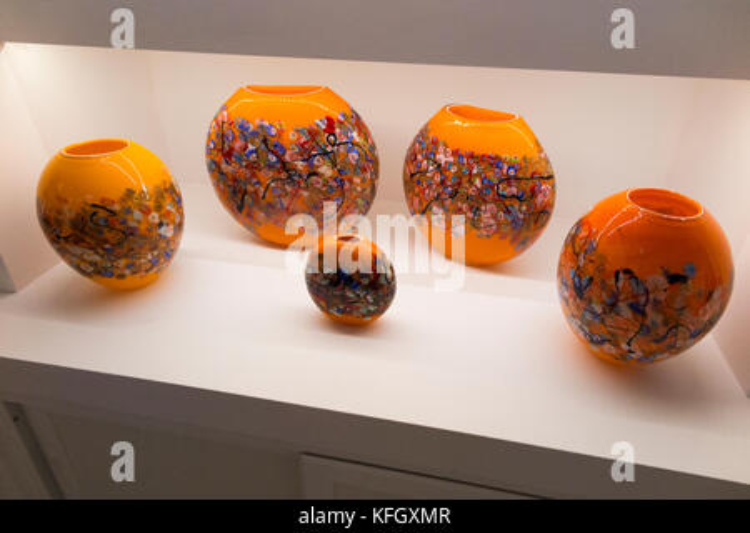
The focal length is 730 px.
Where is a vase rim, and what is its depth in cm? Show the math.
Position in the image: (285, 90)
Edges: (242, 87), (327, 89)
Size in the image = √((327 − 242)² + (89 − 87)²) = 85 px
True size ≈ 13.5 cm
Depth = focal length × true size / size in the image = 730 × 13.5 / 85 = 115.9 cm
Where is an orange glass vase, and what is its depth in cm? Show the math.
Position in the image: (644, 275)
Edges: (584, 342), (705, 210)
Size in the image = √((705 − 584)² + (342 − 210)²) = 179 px
True size ≈ 21.7 cm
Depth = focal length × true size / size in the image = 730 × 21.7 / 179 = 88.5 cm
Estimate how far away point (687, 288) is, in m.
0.87
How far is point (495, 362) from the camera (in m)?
0.99
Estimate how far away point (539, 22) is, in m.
0.89
